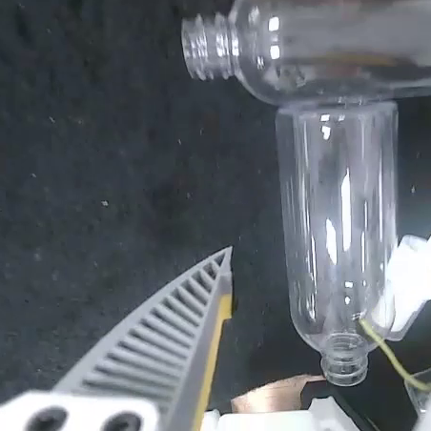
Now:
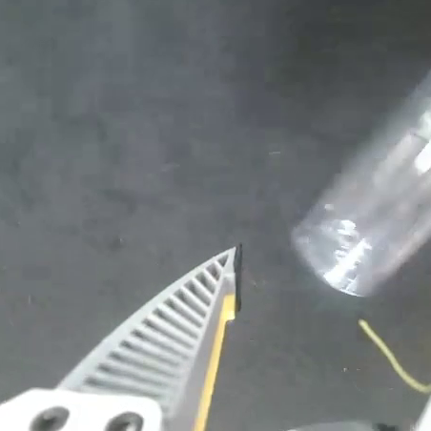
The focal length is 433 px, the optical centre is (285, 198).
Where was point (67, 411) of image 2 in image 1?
on the gripper
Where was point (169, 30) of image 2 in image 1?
out of view
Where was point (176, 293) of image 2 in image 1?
on the gripper
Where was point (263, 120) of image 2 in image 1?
out of view
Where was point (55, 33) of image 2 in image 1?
out of view
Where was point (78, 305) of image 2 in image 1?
out of view
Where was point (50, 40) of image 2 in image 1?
out of view
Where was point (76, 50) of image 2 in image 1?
out of view
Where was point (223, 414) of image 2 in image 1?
out of view
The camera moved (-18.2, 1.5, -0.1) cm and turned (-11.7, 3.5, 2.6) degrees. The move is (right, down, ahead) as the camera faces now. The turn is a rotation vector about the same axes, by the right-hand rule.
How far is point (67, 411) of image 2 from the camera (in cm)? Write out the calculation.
In image 1: it moves with the camera, so can't triangulate
Depth ≈ 7.1 cm
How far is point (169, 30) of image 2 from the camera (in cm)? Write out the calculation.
In image 1: out of view, so can't triangulate
Depth ≈ 15.1 cm
